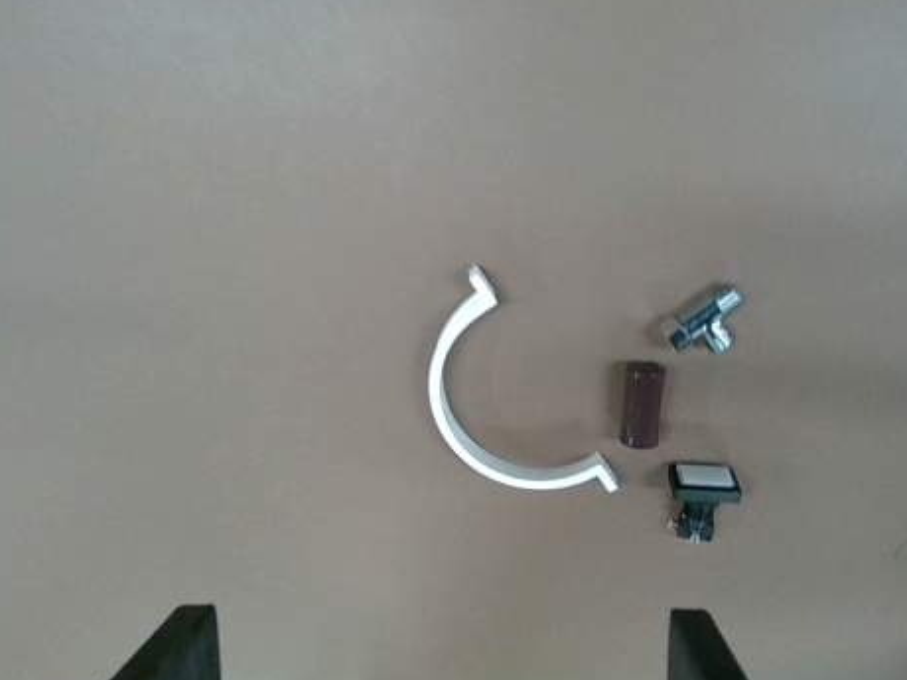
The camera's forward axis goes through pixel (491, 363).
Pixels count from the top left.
Please provide the camera-relative position of the white curved clip as an (x, y, z) triple in centimetres, using the convention x right, y down, z forward. -1.6, 6.7, 58.6
from the fingertips to the white-faced switch, what's the x, y, z offset in centimetres? axes are x right, y down, z forward. 16.8, 3.2, 40.5
How is the metal fitting positioned relative to the gripper's fingertips? Answer with x, y, z in centimetres, where the camera axes are x right, y down, z forward. 16.4, -9.3, 37.7
